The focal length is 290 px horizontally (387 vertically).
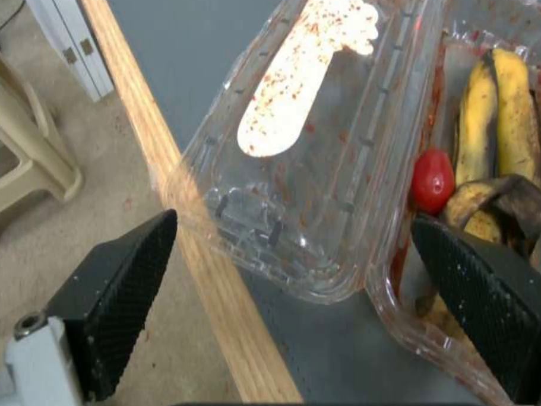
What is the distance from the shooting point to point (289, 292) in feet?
0.458

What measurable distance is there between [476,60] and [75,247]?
114.0cm

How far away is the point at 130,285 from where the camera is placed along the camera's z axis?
3.39 inches

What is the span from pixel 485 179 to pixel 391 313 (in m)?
0.077

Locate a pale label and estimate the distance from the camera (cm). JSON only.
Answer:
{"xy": [303, 81], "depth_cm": 16.4}

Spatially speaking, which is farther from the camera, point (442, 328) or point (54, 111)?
point (54, 111)

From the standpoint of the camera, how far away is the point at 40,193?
1056 millimetres

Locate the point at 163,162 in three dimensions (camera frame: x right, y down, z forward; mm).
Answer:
(-64, -18, 171)

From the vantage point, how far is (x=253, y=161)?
0.148m

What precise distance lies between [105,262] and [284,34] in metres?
0.154

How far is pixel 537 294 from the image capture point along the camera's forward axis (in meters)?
0.074

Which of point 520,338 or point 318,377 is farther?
point 318,377

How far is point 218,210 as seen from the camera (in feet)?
0.515

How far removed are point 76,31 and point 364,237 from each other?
1258 millimetres

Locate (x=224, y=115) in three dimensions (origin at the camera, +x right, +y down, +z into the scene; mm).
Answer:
(-28, -39, 174)

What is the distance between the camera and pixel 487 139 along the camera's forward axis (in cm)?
15.4

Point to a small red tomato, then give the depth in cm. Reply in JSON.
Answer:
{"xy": [432, 180], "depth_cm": 14.6}

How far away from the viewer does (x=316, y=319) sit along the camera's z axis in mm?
136

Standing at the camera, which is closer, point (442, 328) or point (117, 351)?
point (117, 351)
